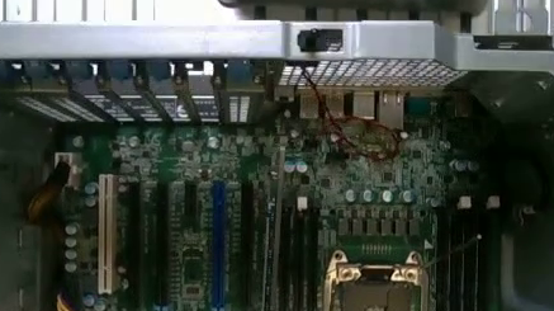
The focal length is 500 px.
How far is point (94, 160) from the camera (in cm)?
37.3
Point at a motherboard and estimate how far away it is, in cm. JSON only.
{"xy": [298, 253], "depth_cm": 36.8}
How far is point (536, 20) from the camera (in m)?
0.385
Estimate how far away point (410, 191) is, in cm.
36.6
